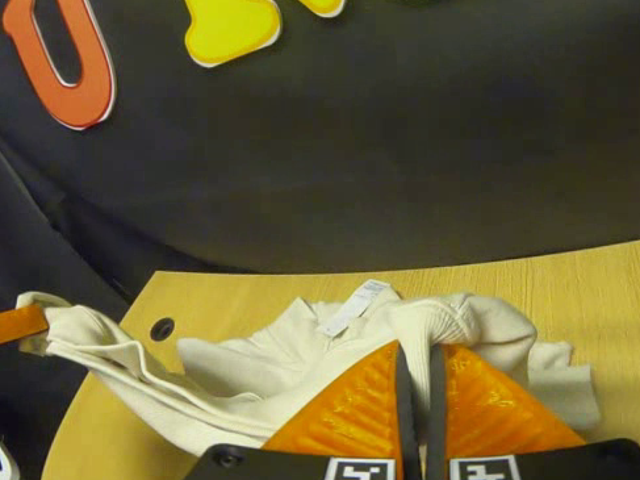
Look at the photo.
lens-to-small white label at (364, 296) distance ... 51.3 cm.
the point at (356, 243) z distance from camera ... 52.1 cm.
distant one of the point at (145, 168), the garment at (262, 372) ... The point at (145, 168).
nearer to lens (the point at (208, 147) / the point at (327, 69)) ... The point at (327, 69).
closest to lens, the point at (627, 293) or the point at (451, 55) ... The point at (451, 55).
